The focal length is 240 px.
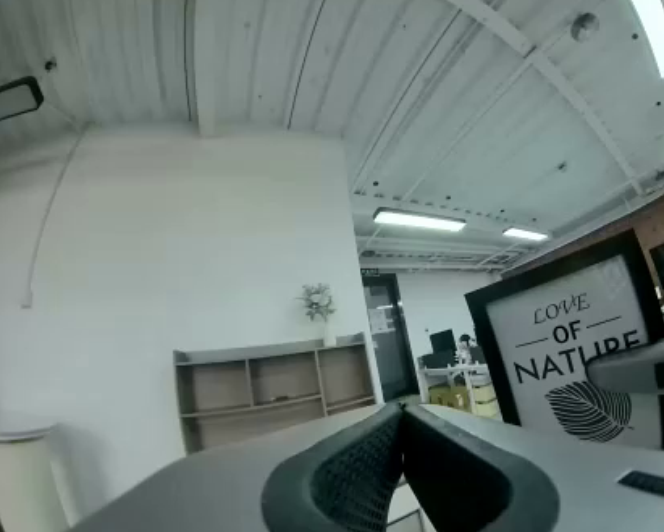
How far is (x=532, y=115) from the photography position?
1591 millimetres

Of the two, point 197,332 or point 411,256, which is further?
point 411,256

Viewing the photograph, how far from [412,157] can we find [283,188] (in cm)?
140.1

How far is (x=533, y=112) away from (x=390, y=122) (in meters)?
1.368

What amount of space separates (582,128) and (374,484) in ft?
10.876

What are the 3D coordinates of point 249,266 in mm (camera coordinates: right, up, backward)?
(-450, 3, -1364)

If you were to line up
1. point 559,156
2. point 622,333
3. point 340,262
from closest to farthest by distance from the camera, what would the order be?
1. point 622,333
2. point 340,262
3. point 559,156

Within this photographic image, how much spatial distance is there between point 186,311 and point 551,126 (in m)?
3.315

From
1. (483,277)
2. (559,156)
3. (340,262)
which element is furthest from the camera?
(483,277)

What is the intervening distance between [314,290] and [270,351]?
377 millimetres

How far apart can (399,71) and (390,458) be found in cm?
204.4

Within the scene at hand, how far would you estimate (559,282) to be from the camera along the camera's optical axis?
133 mm

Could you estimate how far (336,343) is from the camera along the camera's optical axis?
51.00 inches

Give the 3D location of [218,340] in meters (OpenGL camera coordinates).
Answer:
(-0.568, -0.352, -1.178)

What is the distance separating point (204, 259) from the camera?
1.315 metres

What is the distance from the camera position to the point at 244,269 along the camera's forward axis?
1.349 meters

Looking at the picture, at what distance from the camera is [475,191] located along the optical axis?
2.756 meters

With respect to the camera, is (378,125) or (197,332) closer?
(197,332)

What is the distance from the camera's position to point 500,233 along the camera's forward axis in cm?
358.6

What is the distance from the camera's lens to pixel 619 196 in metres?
2.193

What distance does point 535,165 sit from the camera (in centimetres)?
217.9

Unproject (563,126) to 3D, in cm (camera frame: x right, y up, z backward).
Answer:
(220.8, 152.4, -160.0)

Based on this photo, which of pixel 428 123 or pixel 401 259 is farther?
pixel 401 259
